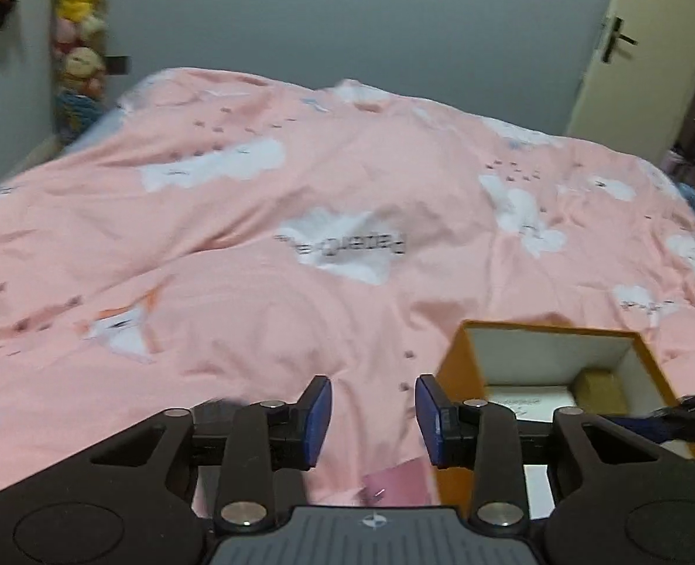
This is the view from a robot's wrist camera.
(1) How far would I have to move to get from the point at 626,81 to the open door seen at 658,13 in a straight line?
Solution: About 17in apart.
(2) Give the pixel coordinates of a pink cloud-print duvet.
Solution: 313,196
(3) Distance of the point at 78,426 from camera < 7in?
Solution: No.
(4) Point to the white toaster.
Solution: I don't see the white toaster anywhere in the frame.
